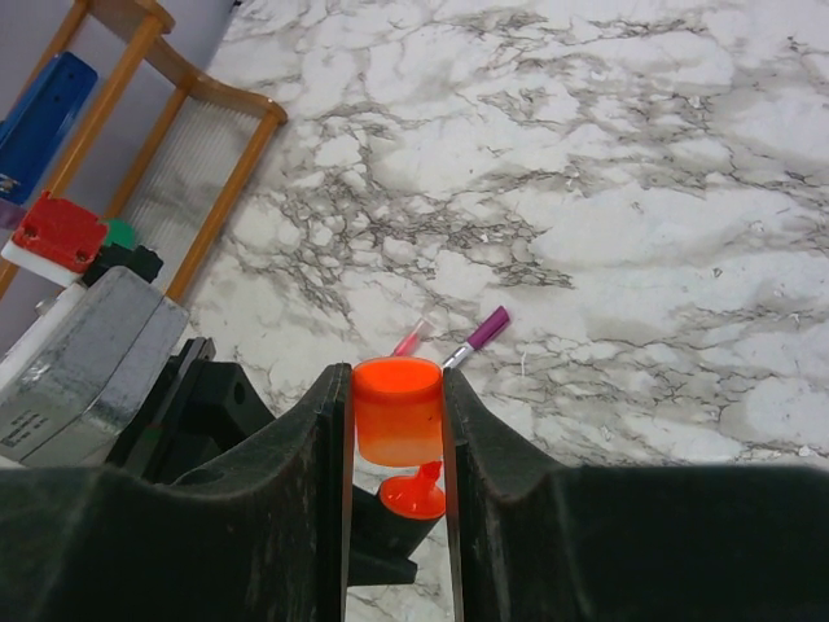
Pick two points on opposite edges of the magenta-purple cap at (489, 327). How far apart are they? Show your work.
Real size ≈ 4.0 cm
Opposite edges: (473, 345), (506, 311)
Size in pixels = √((506 - 473)² + (345 - 311)²) = 47 px
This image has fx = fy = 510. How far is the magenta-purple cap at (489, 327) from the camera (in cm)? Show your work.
Distance from the camera = focal length · real size / size in pixels = 510 · 4.0 / 47 = 43.4 cm
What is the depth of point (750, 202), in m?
0.38
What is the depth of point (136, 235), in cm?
62.8
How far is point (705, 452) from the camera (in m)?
0.35
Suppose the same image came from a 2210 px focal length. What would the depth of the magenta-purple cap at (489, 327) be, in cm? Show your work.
Distance from the camera = focal length · real size / size in pixels = 2210 · 4.0 / 47 = 188.1 cm
